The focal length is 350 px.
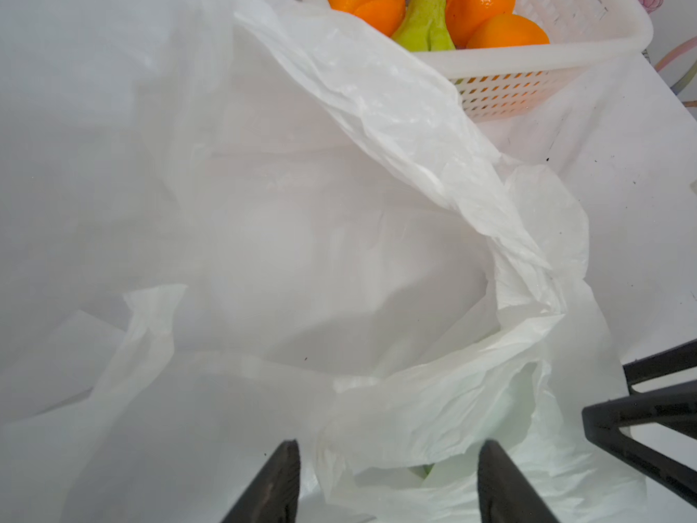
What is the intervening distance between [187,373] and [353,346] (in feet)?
0.320

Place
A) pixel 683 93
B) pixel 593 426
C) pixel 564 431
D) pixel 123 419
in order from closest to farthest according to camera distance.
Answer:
1. pixel 593 426
2. pixel 564 431
3. pixel 123 419
4. pixel 683 93

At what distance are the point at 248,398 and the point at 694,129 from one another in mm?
550

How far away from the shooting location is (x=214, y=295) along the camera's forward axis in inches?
9.11

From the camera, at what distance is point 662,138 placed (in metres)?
0.361

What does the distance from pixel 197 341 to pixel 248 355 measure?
3.0cm

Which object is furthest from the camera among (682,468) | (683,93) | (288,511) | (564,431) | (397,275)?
(683,93)

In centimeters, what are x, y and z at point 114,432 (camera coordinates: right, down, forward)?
(-12.2, 8.4, 20.1)

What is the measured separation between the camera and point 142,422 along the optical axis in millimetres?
204

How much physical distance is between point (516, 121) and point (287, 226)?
250 millimetres

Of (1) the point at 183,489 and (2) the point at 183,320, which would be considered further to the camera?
(2) the point at 183,320

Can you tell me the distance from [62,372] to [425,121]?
22.4 centimetres

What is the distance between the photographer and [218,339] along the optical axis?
0.732 ft

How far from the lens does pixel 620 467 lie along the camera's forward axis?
0.170m

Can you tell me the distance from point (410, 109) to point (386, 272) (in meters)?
0.130

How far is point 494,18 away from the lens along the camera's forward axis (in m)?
0.293

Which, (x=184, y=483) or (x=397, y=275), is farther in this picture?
(x=397, y=275)

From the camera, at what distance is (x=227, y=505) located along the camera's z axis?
0.193 m

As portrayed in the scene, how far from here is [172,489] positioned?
19.3 cm

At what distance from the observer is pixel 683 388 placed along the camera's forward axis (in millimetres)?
125

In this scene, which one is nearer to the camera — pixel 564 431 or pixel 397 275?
pixel 564 431

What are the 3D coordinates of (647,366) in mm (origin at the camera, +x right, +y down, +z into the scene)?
(163, 53, 172)

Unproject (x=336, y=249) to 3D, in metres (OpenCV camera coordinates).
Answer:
(-0.007, -0.008, 0.250)
